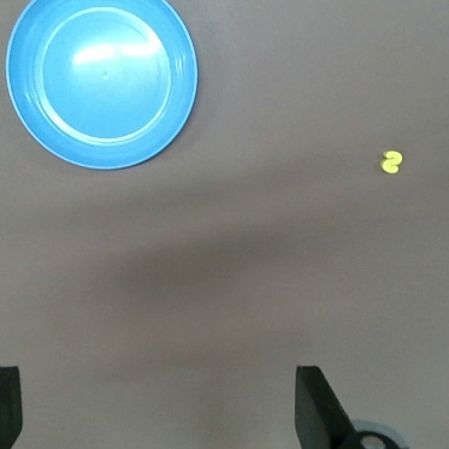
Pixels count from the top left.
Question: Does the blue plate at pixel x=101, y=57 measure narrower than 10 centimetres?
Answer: No

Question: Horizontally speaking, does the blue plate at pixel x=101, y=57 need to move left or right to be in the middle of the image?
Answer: right

